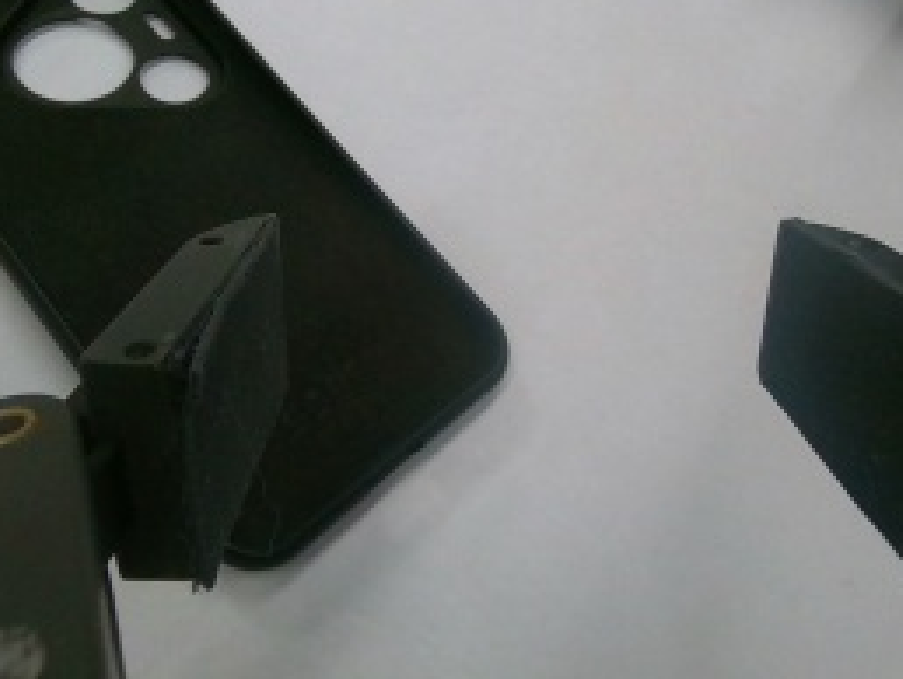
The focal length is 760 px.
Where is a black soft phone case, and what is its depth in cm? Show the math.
Location: (89, 180)
Edges: (37, 302), (292, 99)
Size in the image = sqrt((292 - 37)^2 + (302 - 99)^2) = 326 px
True size: about 8.1 cm
Depth = focal length * true size / size in the image = 760 * 8.1 / 326 = 18.9 cm
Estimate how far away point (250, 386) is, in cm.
9.1
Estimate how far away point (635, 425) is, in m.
0.183
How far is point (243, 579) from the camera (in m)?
0.146
